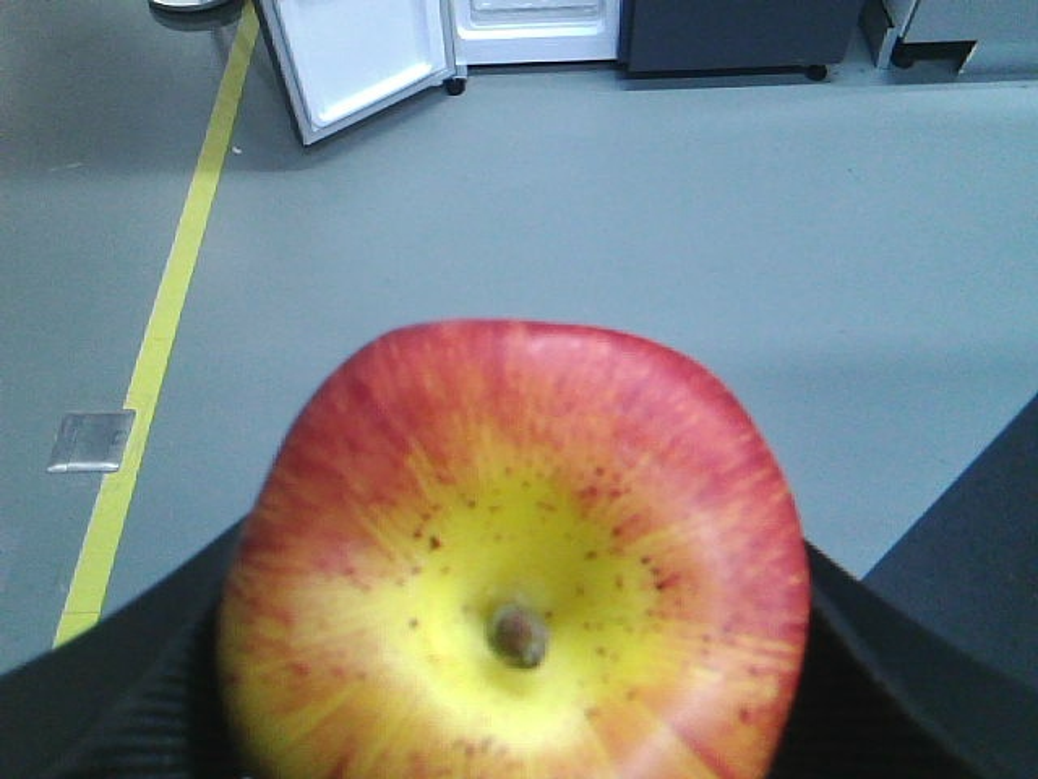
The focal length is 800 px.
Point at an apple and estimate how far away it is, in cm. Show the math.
Pixel: (521, 560)
Edge pixels: (237, 549), (803, 549)
Size in pixels = 803 - 237 = 566 px
Physical size: about 6.3 cm
Depth = focal length * physical size / size in pixels = 800 * 6.3 / 566 = 8.9 cm
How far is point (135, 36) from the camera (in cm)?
199.7
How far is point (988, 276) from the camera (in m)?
1.477
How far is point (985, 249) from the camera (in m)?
1.515
